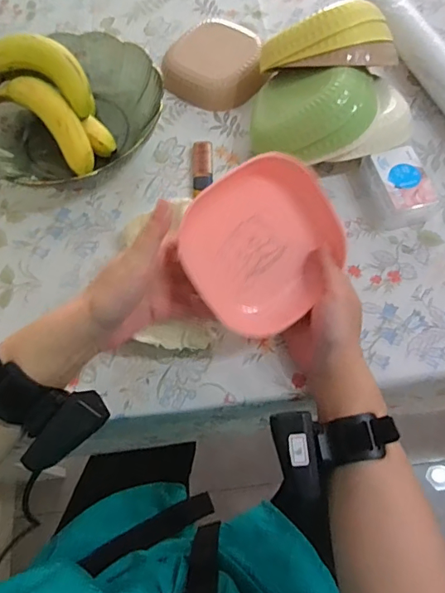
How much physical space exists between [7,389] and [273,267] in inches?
9.72

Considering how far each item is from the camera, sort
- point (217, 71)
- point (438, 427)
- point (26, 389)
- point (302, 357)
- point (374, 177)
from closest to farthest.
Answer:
1. point (26, 389)
2. point (302, 357)
3. point (374, 177)
4. point (217, 71)
5. point (438, 427)

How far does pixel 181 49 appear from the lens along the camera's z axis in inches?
24.31

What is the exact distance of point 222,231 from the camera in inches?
16.23

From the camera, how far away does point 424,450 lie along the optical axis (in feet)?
3.668

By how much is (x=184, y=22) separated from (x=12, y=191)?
1.188 ft

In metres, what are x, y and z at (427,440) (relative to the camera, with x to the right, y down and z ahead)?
(0.491, 0.346, 1.122)

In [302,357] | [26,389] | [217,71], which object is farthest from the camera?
[217,71]

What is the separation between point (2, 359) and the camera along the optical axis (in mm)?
353

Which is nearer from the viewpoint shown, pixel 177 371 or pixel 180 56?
pixel 177 371

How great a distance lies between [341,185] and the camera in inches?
21.26

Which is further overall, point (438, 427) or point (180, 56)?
point (438, 427)

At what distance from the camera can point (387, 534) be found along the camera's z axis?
35.3 centimetres

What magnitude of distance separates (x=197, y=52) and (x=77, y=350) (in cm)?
44.6

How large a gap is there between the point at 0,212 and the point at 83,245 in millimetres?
121

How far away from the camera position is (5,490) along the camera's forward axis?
3.600 feet

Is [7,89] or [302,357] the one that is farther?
[7,89]

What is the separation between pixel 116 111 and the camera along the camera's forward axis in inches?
24.63

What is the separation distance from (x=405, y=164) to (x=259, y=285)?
0.230 m

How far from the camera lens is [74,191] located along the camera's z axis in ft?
1.871

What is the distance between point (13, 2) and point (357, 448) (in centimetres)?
81.5

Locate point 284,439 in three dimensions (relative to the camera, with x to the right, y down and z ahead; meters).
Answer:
(0.053, 0.121, 0.397)

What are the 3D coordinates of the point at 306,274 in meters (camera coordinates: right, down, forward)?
(0.081, -0.021, 0.449)
